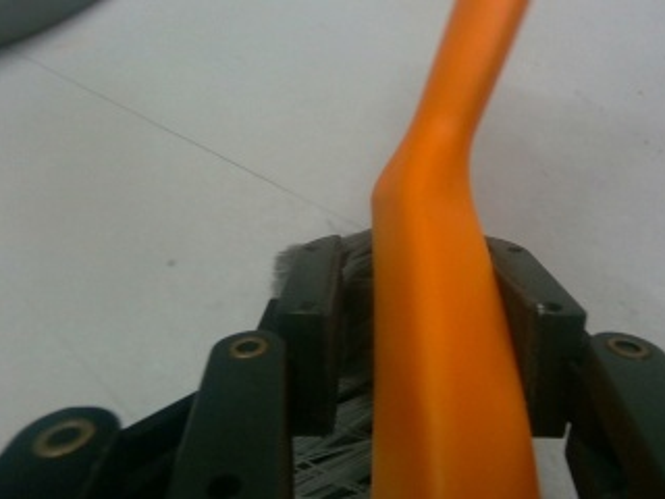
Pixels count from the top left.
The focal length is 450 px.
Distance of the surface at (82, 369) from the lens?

163 millimeters

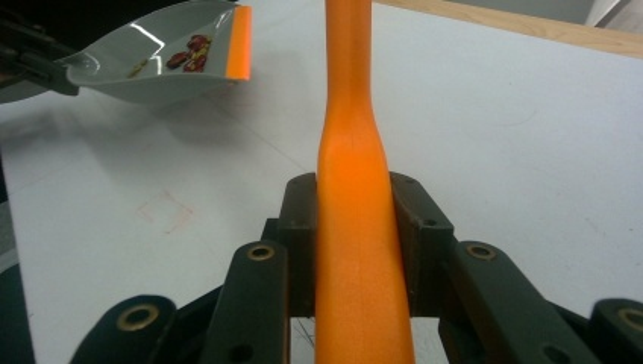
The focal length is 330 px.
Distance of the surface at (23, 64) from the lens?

273 millimeters

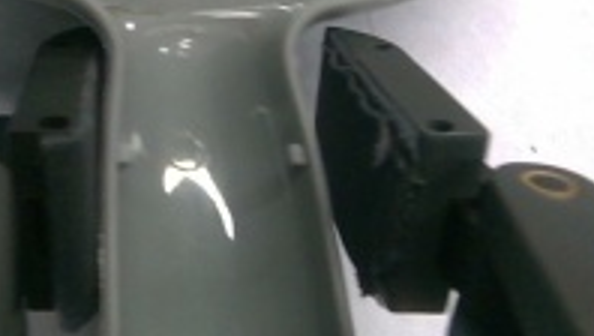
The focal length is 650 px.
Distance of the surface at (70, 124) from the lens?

71 millimeters

